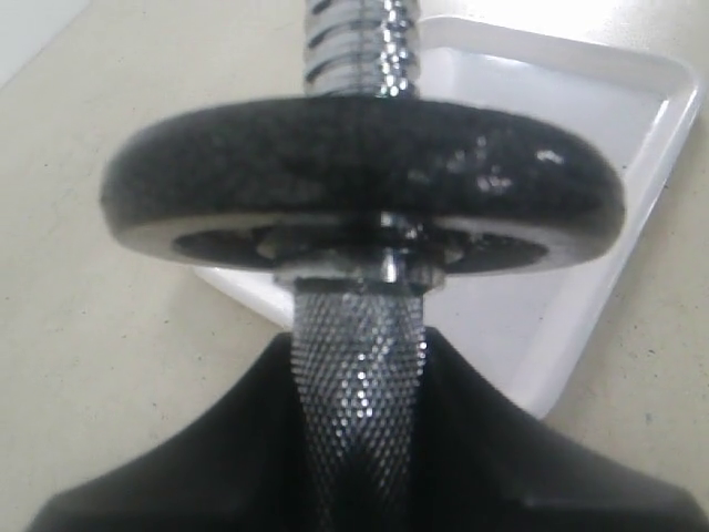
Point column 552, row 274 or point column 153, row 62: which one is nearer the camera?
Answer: point column 552, row 274
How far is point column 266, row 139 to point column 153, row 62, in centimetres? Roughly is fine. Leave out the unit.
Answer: 43
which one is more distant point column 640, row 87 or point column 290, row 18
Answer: point column 290, row 18
